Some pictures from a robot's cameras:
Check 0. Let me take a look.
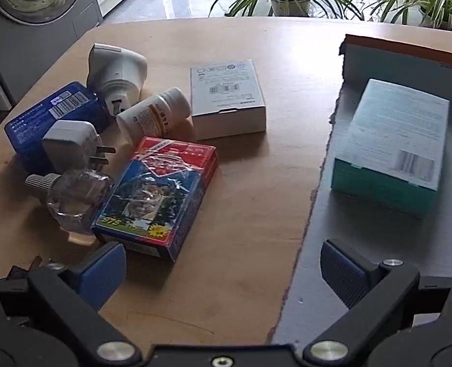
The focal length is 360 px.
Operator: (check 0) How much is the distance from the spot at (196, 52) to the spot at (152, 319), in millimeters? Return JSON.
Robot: {"estimate_mm": 291}
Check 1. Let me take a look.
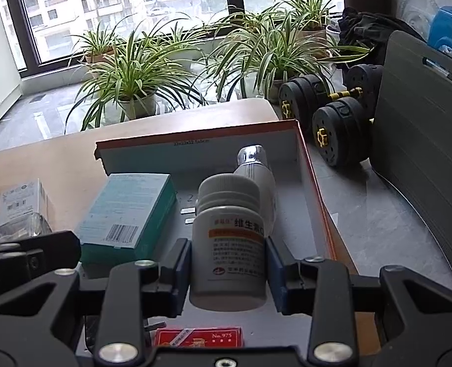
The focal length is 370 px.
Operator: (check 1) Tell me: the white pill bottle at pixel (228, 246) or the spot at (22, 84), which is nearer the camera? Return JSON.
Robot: {"estimate": "white pill bottle at pixel (228, 246)"}
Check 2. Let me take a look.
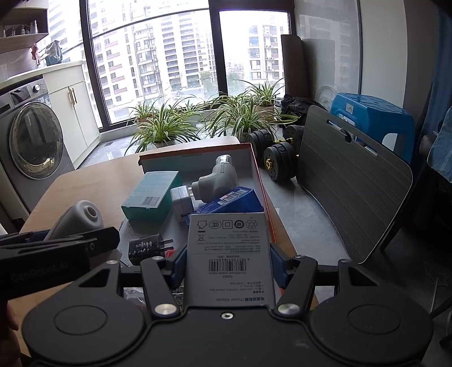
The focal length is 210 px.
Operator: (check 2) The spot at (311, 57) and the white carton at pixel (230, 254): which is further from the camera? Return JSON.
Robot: {"estimate": "spot at (311, 57)"}
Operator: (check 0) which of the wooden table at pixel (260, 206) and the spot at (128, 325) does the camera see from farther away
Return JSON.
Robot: {"estimate": "wooden table at pixel (260, 206)"}
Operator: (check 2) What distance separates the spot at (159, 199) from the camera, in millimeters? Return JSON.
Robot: {"estimate_mm": 300}
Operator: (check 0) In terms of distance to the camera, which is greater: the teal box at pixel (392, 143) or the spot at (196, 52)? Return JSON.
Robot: {"estimate": "spot at (196, 52)"}
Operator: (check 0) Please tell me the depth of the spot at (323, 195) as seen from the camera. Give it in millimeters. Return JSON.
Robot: {"estimate_mm": 238}
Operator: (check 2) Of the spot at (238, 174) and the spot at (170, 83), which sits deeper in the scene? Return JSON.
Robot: {"estimate": "spot at (170, 83)"}
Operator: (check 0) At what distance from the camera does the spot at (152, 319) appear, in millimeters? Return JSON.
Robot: {"estimate_mm": 197}
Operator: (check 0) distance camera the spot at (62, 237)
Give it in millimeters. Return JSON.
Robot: {"estimate_mm": 242}
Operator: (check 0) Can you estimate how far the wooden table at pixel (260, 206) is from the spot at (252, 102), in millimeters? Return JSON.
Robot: {"estimate_mm": 84}
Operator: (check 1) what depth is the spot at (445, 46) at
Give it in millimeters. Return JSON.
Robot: {"estimate_mm": 632}
